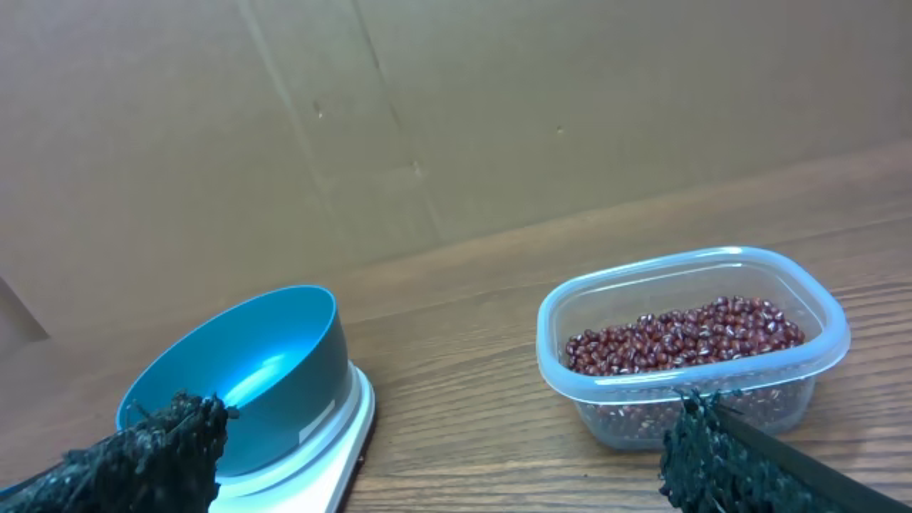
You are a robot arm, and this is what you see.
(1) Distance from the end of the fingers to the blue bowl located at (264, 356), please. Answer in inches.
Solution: Approx. 14.6 inches
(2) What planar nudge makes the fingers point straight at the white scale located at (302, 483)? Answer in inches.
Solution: Left: 4.0 inches; down: 7.9 inches
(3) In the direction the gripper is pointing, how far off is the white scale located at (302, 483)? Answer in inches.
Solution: Approx. 5.8 inches
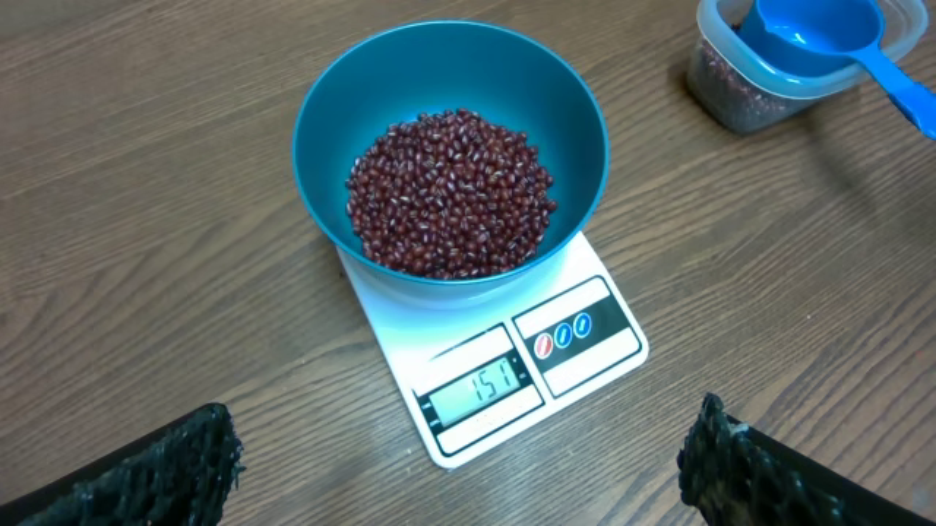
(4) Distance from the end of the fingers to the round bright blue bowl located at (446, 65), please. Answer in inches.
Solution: Approx. 10.3 inches
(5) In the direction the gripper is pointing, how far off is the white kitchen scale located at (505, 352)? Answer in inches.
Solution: Approx. 6.6 inches
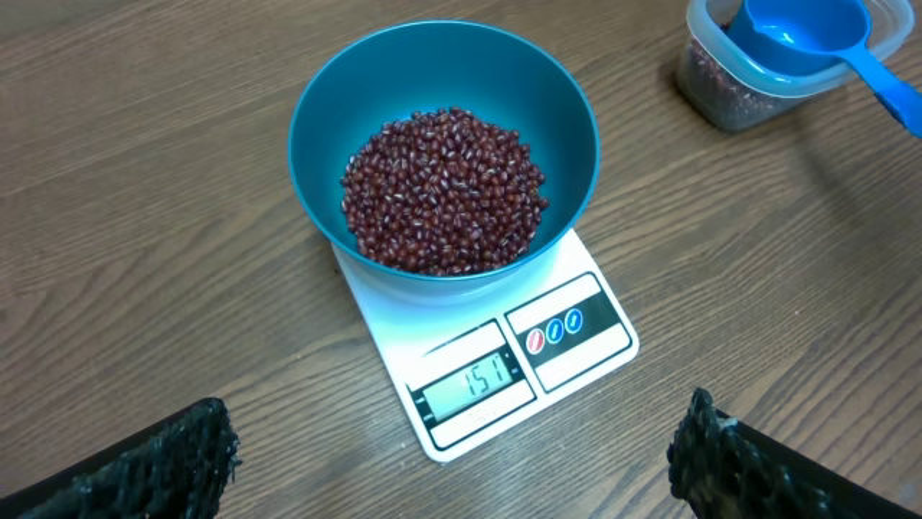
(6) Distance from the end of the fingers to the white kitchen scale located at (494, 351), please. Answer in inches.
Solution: Approx. 7.8 inches
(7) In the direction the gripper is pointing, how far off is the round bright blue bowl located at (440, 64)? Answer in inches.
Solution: Approx. 10.1 inches
